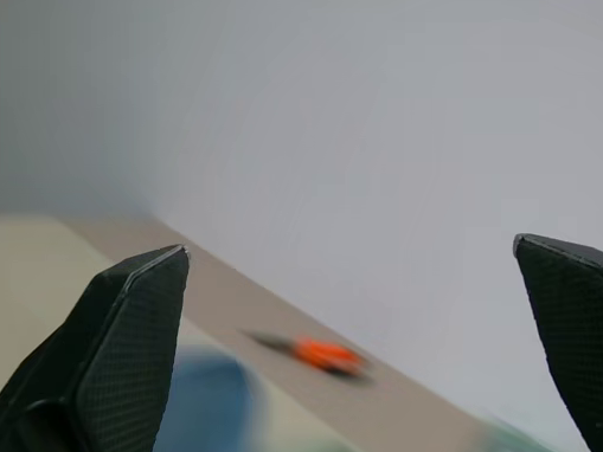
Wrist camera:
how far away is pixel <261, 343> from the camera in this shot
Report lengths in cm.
About 64.1 cm.
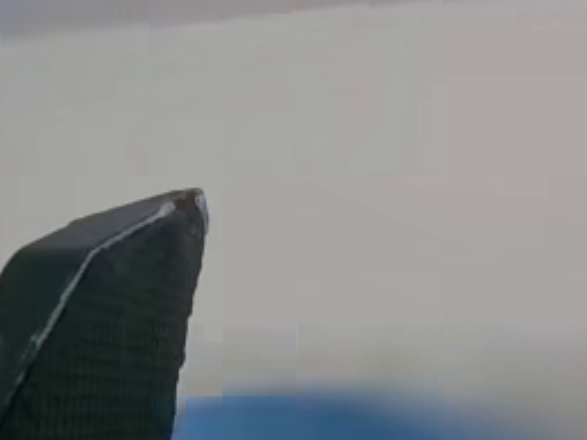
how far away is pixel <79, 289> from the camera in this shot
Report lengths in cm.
About 7.5 cm.
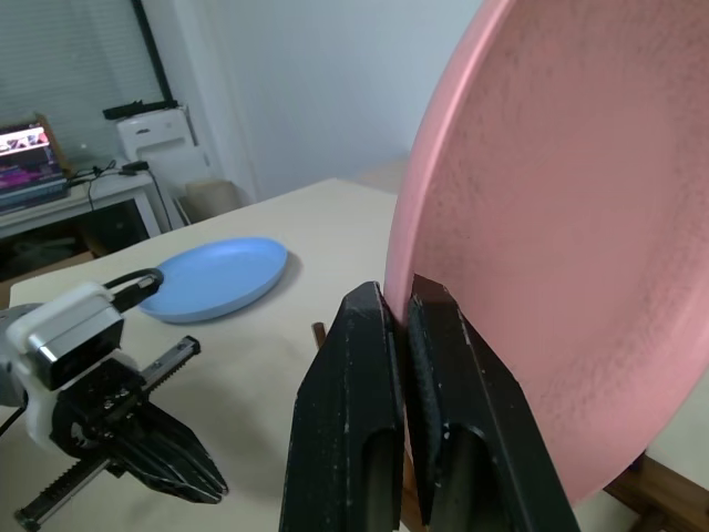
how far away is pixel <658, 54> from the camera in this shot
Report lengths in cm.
About 12.3 cm.
